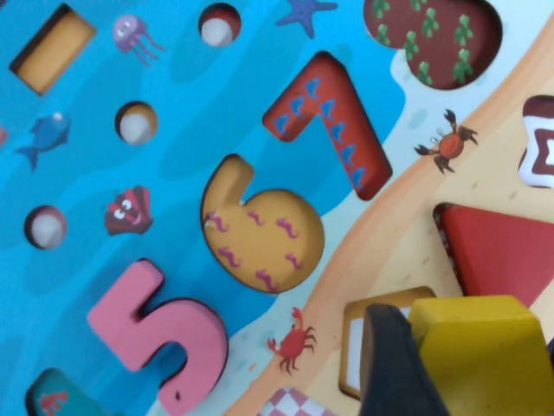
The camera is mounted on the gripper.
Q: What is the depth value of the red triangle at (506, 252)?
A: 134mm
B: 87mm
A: A
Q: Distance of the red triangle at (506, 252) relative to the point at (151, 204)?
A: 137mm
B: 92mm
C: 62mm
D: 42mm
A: B
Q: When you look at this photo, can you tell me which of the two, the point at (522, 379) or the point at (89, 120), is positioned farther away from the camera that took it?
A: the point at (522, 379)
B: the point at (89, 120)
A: B
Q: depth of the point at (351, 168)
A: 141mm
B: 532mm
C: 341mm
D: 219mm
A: A
